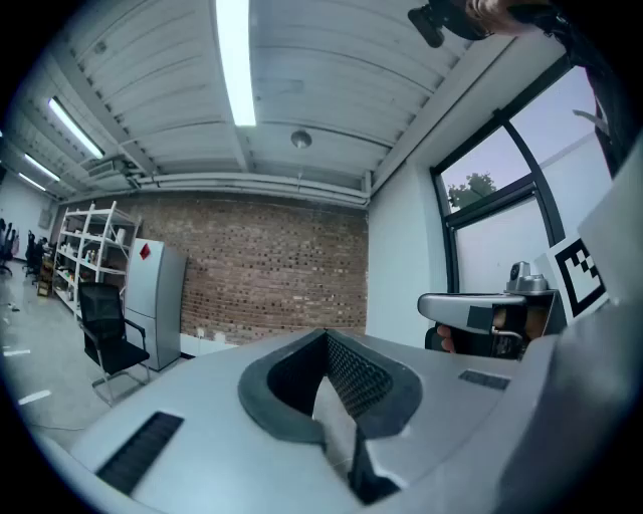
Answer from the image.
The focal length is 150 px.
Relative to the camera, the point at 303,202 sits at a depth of 2173 mm.
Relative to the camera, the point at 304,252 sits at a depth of 2041 mm.
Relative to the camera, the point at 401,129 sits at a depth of 1211 mm.
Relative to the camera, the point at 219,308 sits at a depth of 1676 mm.
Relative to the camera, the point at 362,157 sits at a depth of 1699 mm.
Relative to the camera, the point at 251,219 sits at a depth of 1973 mm.
